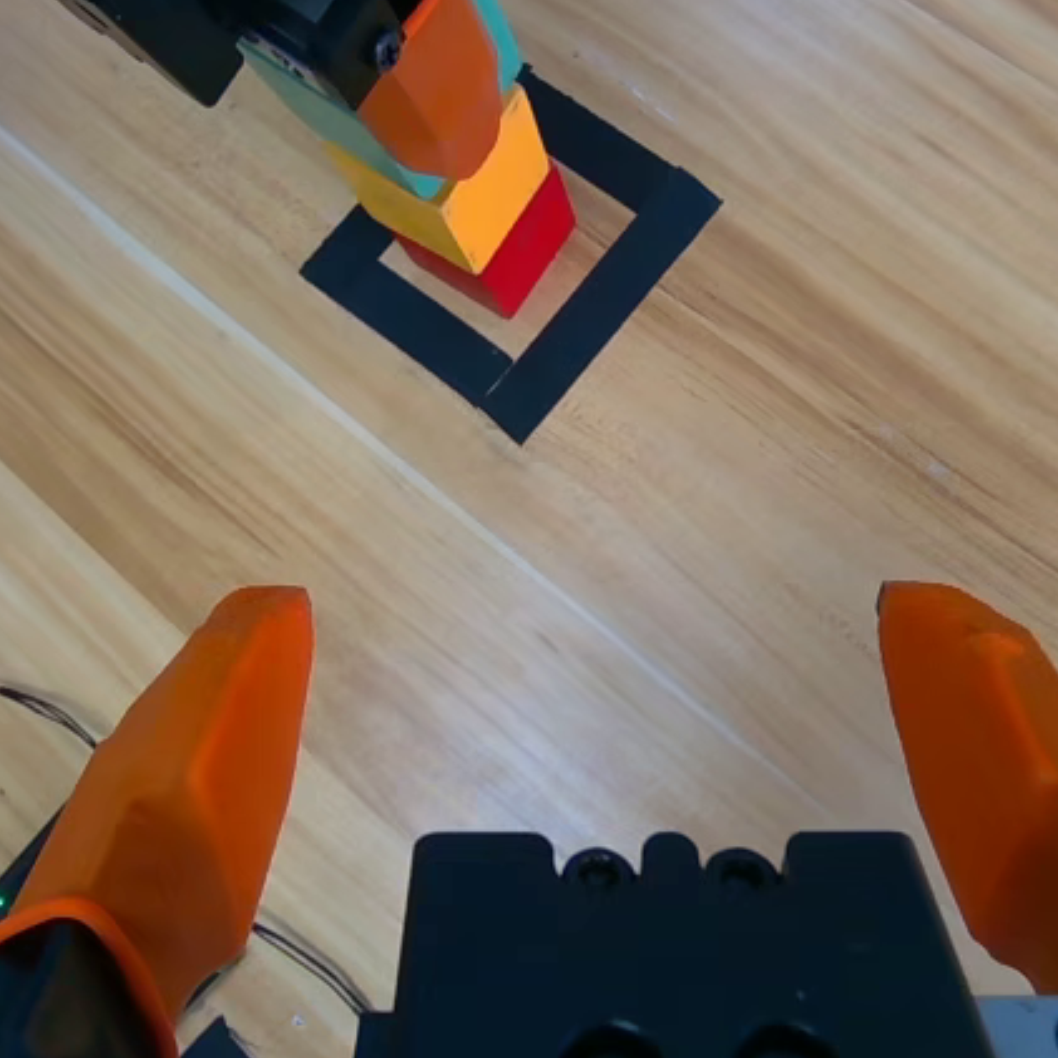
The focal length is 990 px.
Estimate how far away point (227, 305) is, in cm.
34.1
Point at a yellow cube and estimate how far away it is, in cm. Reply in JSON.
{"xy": [476, 209], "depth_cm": 25.8}
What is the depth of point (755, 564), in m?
0.301
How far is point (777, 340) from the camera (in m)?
0.308
